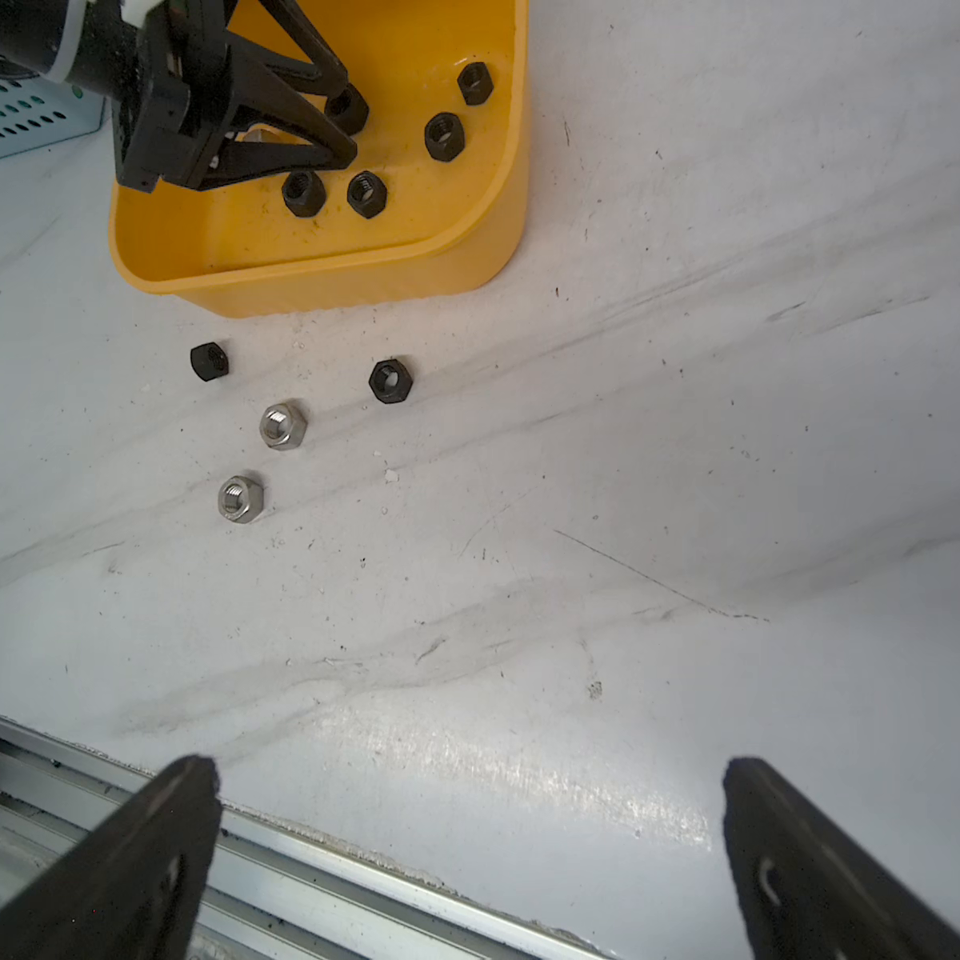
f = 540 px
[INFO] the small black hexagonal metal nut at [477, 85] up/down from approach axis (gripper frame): up by 14 cm
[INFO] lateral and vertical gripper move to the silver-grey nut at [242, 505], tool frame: left by 14 cm / down by 6 cm
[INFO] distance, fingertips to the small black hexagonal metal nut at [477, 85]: 33 cm
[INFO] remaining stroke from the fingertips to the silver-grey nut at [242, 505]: 21 cm
